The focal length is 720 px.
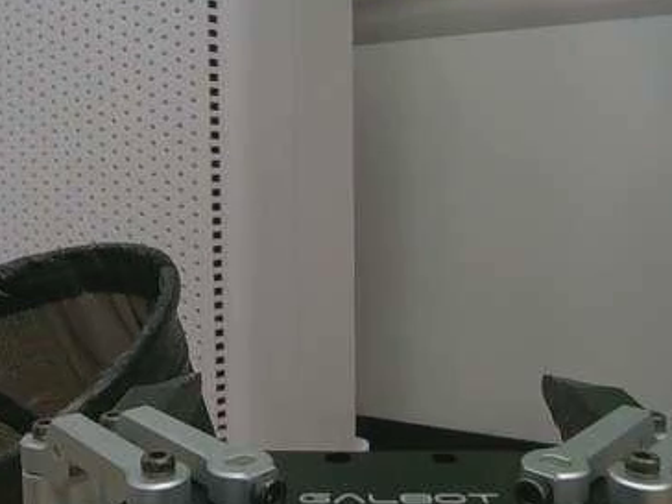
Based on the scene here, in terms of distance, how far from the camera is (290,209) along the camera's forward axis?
0.788 m

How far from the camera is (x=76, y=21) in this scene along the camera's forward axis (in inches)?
29.60

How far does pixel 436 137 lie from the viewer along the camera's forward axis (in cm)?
114.1

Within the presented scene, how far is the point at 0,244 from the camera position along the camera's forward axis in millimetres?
840

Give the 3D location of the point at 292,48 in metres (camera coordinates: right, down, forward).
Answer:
(-0.047, -0.221, 0.776)

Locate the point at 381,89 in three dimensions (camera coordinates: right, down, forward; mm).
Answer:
(74, -266, 1171)

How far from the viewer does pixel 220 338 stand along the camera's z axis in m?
0.723

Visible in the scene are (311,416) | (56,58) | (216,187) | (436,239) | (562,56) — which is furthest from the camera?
(436,239)

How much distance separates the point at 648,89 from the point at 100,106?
0.731 meters

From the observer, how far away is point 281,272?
772 millimetres

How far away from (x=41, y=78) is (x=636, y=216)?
802mm

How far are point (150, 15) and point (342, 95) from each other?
274 millimetres

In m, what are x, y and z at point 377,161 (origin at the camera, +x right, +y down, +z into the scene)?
(0.068, -0.150, 1.190)

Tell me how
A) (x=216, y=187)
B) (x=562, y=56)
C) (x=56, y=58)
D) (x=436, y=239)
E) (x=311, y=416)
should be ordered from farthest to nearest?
(x=436, y=239) → (x=562, y=56) → (x=311, y=416) → (x=56, y=58) → (x=216, y=187)

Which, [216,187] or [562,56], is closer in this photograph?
[216,187]

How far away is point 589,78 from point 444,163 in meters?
0.251

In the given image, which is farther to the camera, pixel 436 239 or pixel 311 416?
pixel 436 239

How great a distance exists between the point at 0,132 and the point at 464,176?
66.3 cm

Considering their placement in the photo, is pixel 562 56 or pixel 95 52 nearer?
pixel 95 52

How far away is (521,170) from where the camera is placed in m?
1.088

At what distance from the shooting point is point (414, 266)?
3.885 feet

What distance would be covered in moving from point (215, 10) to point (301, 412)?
0.449 meters

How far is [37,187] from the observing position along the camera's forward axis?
2.638ft
